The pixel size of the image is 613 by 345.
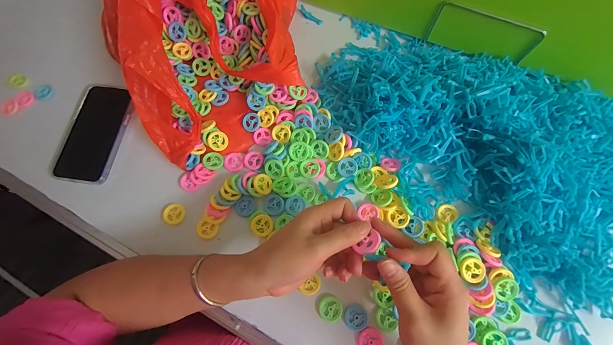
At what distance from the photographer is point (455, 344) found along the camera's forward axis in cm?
22.4

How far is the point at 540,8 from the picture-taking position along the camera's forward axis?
47.9 cm

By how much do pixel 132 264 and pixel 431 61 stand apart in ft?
1.67

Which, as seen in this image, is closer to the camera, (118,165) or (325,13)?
(118,165)

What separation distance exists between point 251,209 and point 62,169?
292mm

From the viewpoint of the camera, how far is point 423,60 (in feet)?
1.44

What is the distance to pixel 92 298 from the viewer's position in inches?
11.23

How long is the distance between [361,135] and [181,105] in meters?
0.26

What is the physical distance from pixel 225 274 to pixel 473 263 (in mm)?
297

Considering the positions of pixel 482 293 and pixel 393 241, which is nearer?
pixel 393 241

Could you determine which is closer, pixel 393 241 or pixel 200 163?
pixel 393 241

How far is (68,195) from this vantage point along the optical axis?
1.275 feet

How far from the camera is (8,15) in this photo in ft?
2.29

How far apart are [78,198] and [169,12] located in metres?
0.32

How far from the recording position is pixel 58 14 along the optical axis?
60.4 cm

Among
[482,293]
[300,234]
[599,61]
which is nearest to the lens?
[300,234]

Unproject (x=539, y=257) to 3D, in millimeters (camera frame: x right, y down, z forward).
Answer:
(295, 107, 336)

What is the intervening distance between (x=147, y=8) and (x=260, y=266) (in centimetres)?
36.8

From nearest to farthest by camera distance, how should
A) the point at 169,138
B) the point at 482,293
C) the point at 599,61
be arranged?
the point at 482,293 → the point at 169,138 → the point at 599,61

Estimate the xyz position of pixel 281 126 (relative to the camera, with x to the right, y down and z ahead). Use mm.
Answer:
(-38, -71, 408)

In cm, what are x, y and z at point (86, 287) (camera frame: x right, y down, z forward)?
(-24.3, 12.7, 29.3)

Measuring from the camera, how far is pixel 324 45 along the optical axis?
0.47 meters

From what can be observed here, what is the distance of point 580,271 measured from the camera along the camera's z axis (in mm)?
316
